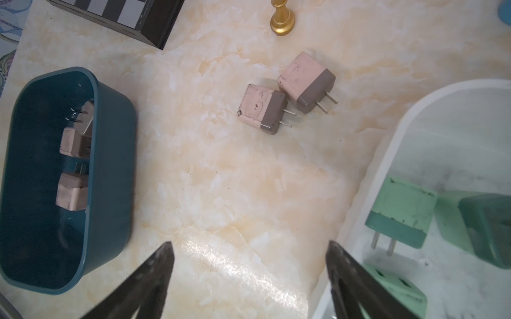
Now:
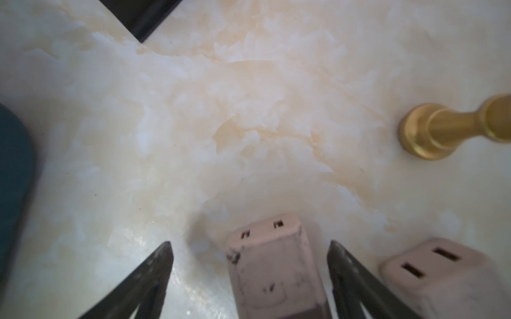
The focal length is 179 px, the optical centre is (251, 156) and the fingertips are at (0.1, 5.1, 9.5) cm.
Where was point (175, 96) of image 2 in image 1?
[180, 63]
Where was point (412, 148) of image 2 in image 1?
[277, 32]
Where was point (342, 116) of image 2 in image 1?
[248, 36]
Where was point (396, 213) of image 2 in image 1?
[282, 63]
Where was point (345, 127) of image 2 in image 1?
[250, 39]
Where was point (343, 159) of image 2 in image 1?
[253, 52]
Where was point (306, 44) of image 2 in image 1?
[225, 16]
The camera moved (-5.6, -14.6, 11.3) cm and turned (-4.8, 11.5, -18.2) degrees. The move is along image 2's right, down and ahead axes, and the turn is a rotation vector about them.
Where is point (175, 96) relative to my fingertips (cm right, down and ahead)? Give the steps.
In image 1: (180, 63)
Lens distortion: small, but non-square pixels can throw off triangulation
Depth by eye: about 11.4 cm
Right of the camera: about -4.8 cm
Down from the camera: about -3.6 cm
From the fingertips = (right, down, depth) - fingertips = (-4.8, -3.6, 11.4) - (0.1, 5.1, 9.5) = (-4.9, -8.7, 1.9) cm
Between the fingers? no
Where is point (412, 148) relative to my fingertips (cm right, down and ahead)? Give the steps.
In image 1: (277, 32)
Lens distortion: small
Without the rotation = (277, 32) rotated by (4.8, -11.5, 18.2) degrees = (283, 22)
Disparity in x = 283 - 412 = -129 px
Pixels from centre = 283 - 251 = 32 px
Depth = (focal length * move right - pixels from centre * move ahead) / disparity = (179 * (-5.6) - 32 * 11.3) / (-129) = (-1002.4 - 361.6) / (-129) = -1364 / (-129) = 10.6 cm
Right of the camera = (x - centre x) * depth / focal length = (412 - 251) * 10.6 / 179 = 9.5 cm
Down from the camera = (y - centre y) * depth / focal length = (148 - 156) * 10.6 / 179 = -0.5 cm
From the fingertips = (right, down, depth) - fingertips = (9.5, -0.5, 10.6) - (0.1, 5.1, 9.5) = (9.4, -5.6, 1.1) cm
Between the fingers? no
